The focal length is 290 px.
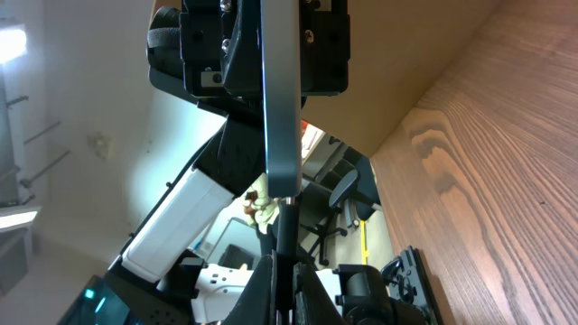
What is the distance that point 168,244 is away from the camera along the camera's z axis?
0.327 m

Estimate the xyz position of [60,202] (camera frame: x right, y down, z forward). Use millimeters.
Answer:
(-2210, 399, 2833)

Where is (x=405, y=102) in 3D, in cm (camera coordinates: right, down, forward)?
(31.3, -15.6, 76.8)

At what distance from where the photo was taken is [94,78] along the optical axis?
87.72 inches

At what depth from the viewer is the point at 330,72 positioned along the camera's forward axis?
0.171 meters

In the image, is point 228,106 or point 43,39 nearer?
point 228,106

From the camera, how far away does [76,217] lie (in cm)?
293.3

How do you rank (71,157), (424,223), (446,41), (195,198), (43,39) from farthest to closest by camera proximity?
(71,157) > (43,39) > (446,41) > (424,223) > (195,198)

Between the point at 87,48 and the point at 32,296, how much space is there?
8.829 ft

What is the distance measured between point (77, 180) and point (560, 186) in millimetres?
3287

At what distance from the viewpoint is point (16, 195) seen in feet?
7.639

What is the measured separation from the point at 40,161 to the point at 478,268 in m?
3.090

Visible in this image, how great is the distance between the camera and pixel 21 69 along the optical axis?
197.2 centimetres

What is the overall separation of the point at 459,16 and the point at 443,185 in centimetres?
39.3

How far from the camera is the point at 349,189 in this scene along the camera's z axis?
53.97 inches

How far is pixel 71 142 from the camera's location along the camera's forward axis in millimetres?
2514

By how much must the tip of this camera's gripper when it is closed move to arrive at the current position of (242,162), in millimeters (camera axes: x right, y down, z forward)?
(-41, -35, 179)

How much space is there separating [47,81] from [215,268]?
261.7 centimetres

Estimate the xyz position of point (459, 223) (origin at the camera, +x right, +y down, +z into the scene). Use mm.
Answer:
(281, 100, 472)

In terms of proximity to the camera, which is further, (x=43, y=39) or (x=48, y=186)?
(x=48, y=186)

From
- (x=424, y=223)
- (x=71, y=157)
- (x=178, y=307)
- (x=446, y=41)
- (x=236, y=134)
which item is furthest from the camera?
(x=71, y=157)

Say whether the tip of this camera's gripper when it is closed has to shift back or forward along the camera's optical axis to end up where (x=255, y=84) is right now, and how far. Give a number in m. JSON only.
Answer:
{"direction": "forward", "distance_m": 0.057}

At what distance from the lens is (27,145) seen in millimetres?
2250

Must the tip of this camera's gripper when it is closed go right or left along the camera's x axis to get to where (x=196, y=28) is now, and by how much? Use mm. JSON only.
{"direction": "left", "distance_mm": 51}

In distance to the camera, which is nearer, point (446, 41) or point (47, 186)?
point (446, 41)

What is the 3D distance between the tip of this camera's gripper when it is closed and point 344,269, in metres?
0.342

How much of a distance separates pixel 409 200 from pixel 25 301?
395.8cm
